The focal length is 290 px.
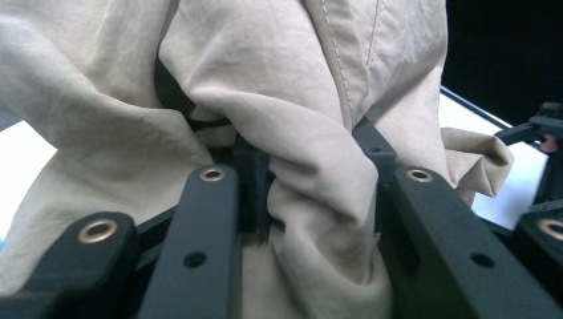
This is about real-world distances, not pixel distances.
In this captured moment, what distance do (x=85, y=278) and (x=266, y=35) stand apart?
0.077 meters

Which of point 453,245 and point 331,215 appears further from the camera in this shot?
point 331,215

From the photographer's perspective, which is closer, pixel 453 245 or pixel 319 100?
pixel 453 245

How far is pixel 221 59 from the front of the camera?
0.298ft

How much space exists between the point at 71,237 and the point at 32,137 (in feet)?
1.259

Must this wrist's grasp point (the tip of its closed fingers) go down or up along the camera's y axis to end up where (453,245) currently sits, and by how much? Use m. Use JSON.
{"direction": "down", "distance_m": 0.022}

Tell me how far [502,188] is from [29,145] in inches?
24.86

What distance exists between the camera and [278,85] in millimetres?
88

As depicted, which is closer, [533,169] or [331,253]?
[331,253]

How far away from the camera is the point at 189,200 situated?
2.93 inches

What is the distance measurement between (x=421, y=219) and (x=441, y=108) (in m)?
0.495

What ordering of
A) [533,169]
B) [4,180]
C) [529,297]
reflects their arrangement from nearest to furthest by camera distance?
[529,297]
[4,180]
[533,169]

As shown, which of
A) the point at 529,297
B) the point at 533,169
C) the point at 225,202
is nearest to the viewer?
the point at 529,297

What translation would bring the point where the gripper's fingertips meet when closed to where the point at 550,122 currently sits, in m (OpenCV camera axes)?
(0.301, -0.037, 0.218)

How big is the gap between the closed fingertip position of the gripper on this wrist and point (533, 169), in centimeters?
51.4

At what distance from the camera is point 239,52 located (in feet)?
0.292

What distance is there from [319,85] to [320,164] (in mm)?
26

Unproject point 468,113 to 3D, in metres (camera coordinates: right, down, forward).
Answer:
(0.319, -0.079, 0.490)

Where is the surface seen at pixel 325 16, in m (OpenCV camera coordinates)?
(0.015, -0.047, 0.094)

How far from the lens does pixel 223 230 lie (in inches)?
2.53

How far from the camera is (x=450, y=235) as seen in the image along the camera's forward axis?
2.46 inches

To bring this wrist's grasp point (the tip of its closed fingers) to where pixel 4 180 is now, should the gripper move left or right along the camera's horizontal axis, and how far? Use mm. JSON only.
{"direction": "left", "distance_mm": 306}

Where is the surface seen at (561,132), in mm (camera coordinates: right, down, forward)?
(308, -30, 316)

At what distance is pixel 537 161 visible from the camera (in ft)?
1.493

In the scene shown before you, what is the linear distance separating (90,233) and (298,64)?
0.071m

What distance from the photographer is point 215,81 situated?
9.2 centimetres

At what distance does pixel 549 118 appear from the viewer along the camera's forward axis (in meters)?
0.332
